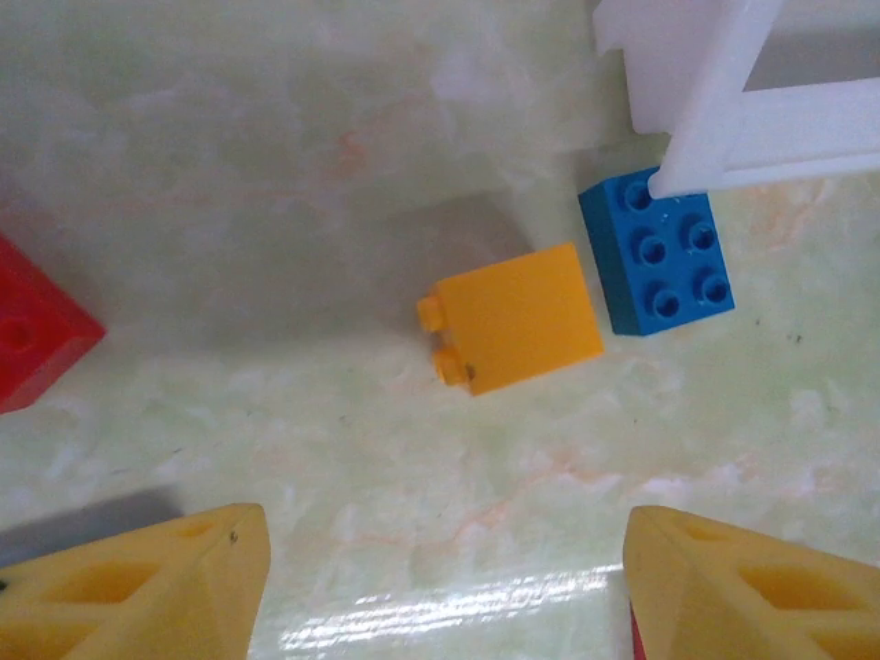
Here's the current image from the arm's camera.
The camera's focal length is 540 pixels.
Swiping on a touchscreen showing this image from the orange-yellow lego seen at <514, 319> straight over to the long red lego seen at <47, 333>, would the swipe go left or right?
Left.
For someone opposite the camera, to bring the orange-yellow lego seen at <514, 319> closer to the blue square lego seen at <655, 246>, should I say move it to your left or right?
Left.
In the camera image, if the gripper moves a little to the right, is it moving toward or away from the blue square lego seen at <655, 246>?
Toward.
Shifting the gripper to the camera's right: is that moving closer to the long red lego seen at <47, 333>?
No.
